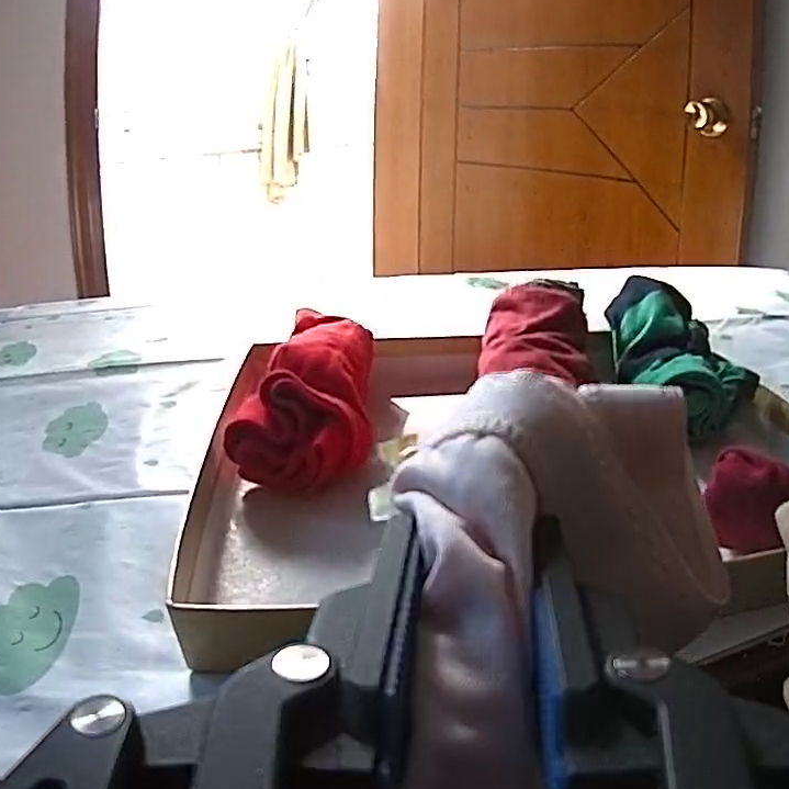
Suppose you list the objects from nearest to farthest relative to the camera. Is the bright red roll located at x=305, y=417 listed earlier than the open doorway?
yes
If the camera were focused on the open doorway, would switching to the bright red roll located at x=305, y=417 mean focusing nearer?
yes
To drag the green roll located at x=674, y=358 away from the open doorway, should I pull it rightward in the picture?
yes
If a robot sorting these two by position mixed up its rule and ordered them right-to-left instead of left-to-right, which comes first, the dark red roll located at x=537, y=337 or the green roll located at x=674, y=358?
the green roll
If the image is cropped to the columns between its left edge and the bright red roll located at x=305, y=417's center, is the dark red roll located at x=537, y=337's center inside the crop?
no
